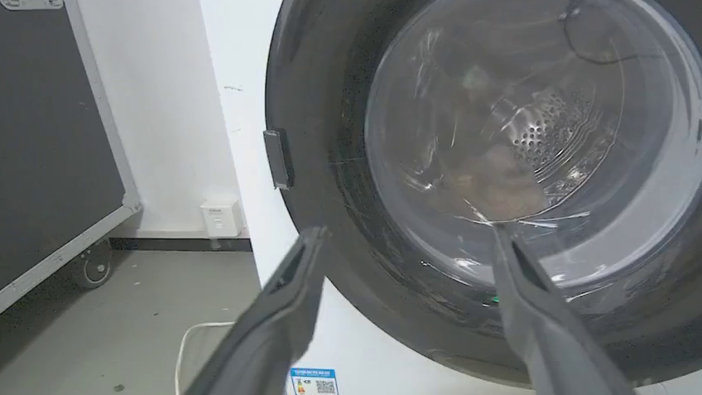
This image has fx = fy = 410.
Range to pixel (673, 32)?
roughly 0.323 m
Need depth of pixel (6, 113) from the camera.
roughly 0.865 m
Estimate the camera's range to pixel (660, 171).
roughly 0.378 m
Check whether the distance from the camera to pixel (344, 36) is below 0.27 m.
no
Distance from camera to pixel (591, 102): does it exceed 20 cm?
yes
